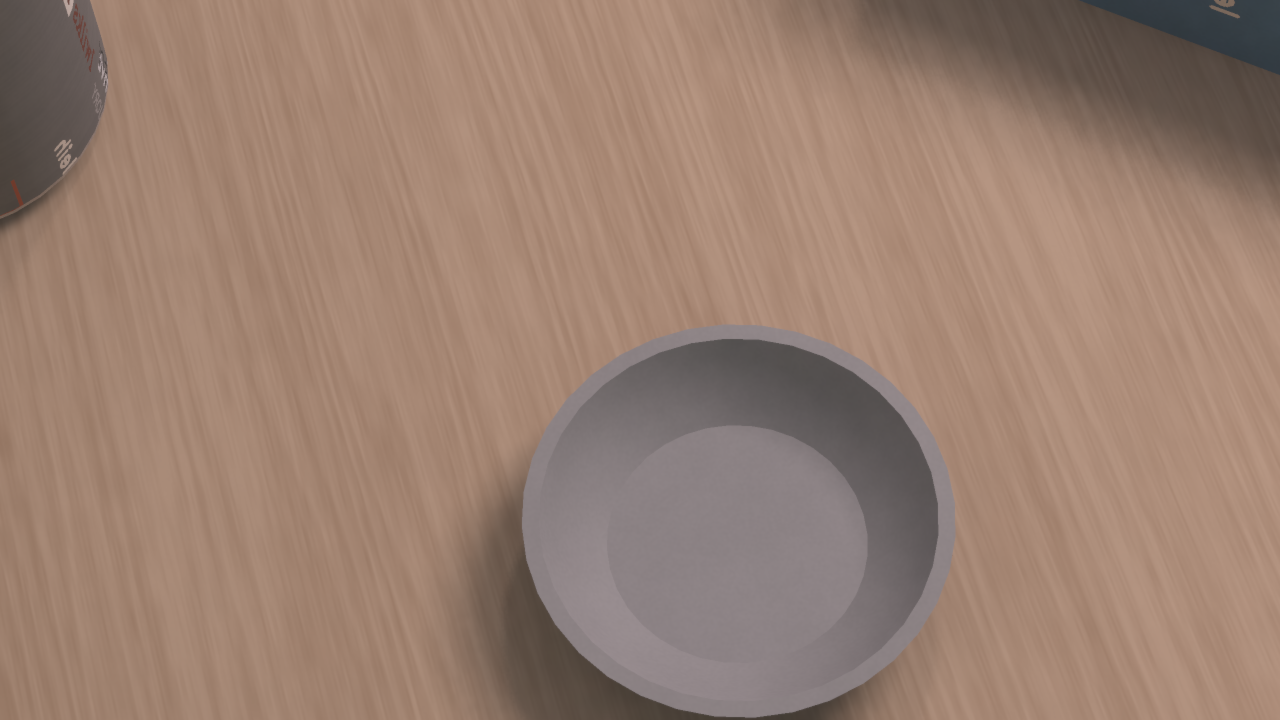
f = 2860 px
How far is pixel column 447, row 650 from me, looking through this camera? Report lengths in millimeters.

About 511mm

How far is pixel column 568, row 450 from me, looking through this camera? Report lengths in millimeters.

About 516mm

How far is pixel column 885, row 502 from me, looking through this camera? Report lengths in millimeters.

About 517mm

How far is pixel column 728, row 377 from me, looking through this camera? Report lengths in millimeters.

About 526mm

